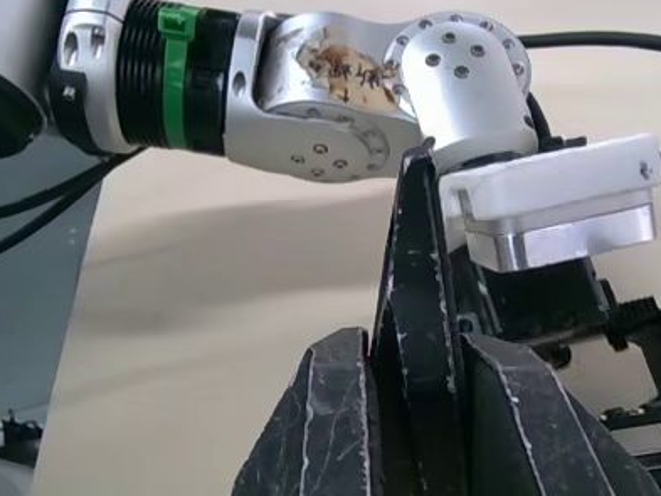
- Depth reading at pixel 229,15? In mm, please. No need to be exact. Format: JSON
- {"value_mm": 260}
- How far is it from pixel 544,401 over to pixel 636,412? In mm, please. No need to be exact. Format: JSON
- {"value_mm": 107}
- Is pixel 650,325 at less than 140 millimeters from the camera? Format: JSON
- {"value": false}
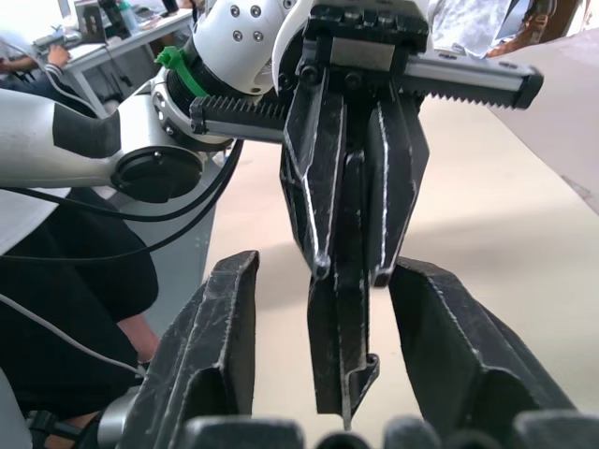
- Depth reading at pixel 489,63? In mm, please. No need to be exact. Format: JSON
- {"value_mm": 111}
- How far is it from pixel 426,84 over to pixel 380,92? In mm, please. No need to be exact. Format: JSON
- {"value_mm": 15}
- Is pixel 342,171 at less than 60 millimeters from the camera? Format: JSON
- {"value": false}
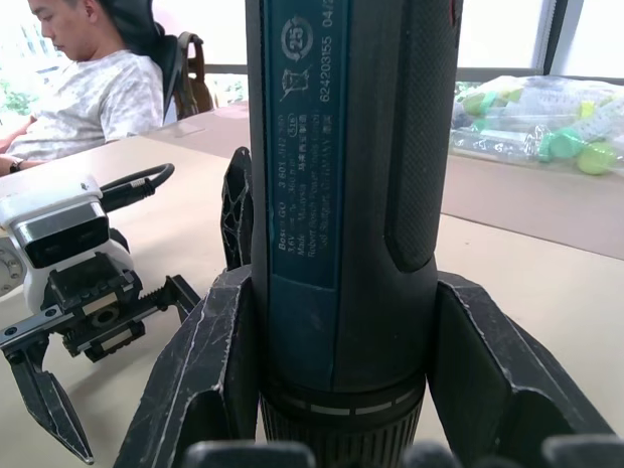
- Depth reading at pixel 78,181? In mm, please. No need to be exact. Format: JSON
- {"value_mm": 211}
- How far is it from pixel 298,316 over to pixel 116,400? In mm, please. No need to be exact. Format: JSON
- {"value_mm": 216}
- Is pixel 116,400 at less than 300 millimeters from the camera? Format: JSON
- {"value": true}
